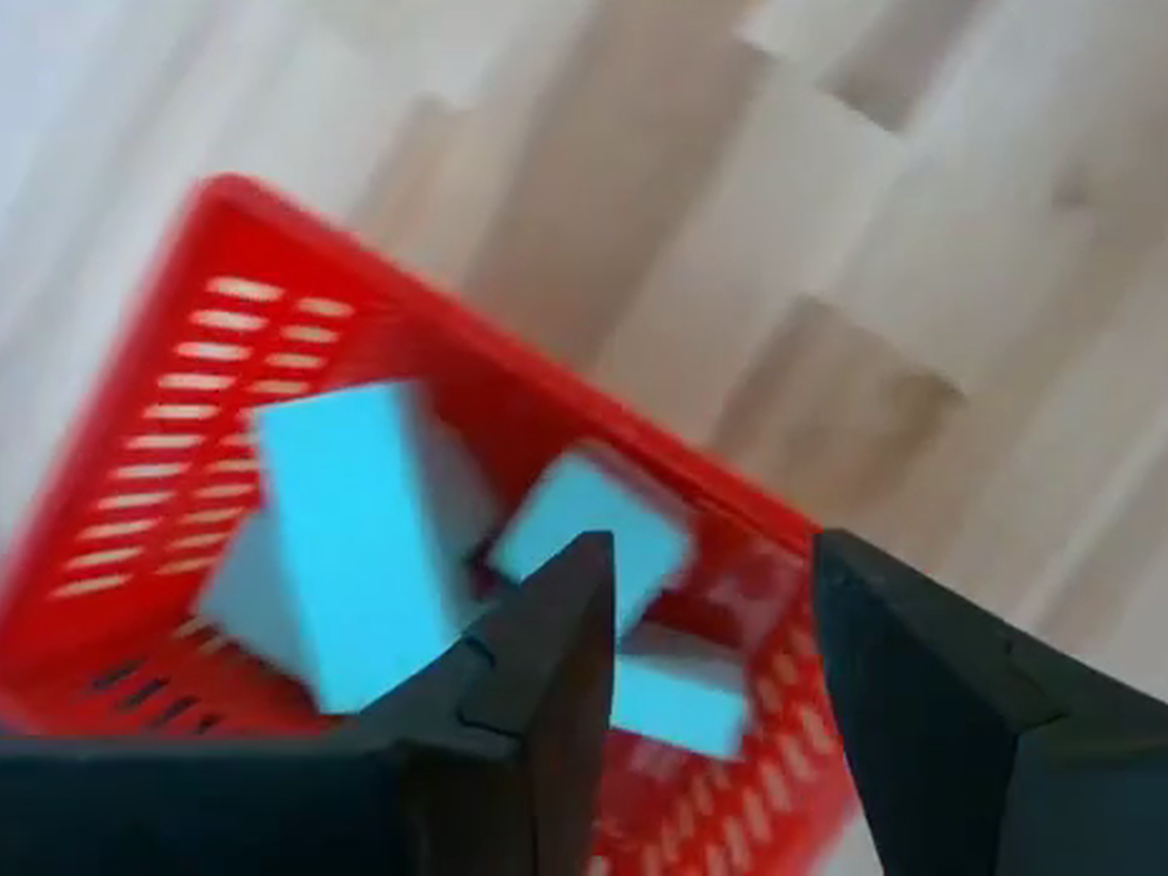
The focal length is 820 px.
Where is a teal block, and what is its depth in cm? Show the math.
Location: (376, 494)
Edges: (284, 561), (485, 527)
Size in the image = sqrt((485 - 284)^2 + (561 - 527)^2) = 204 px
Physical size: about 4.0 cm
Depth = focal length * physical size / size in the image = 820 * 4.0 / 204 = 16.1 cm
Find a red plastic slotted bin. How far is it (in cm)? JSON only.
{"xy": [280, 318], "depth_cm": 16.9}
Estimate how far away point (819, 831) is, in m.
0.14
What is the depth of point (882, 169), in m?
0.18
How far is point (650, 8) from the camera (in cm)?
18.4
